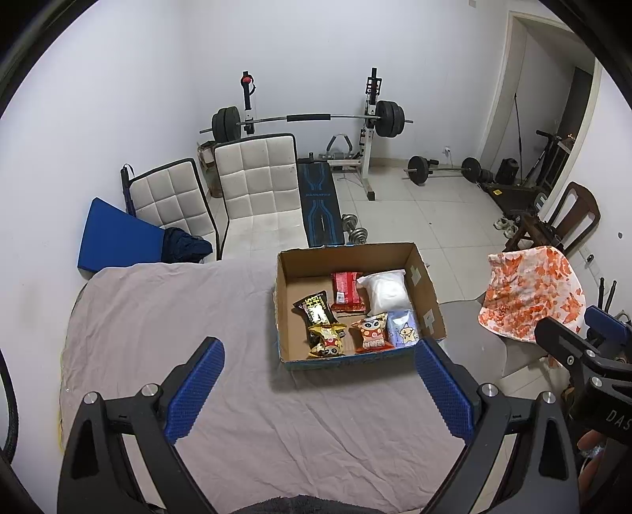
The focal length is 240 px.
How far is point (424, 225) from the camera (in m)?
1.80
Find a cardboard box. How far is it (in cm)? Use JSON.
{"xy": [303, 272], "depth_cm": 61.2}
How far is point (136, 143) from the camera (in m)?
0.87
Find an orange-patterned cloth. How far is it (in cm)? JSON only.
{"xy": [521, 293], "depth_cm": 70.8}
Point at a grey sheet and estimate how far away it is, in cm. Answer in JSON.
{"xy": [360, 434], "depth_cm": 40.4}
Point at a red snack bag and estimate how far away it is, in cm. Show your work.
Location: (345, 293)
Edges: (348, 271), (348, 312)
Apparent span = 312 − 271 = 41 px
True span ≈ 10.0 cm
Distance from the camera = focal length × true span / apparent span = 240 × 10.0 / 41 = 58.5 cm
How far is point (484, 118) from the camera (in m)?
1.80
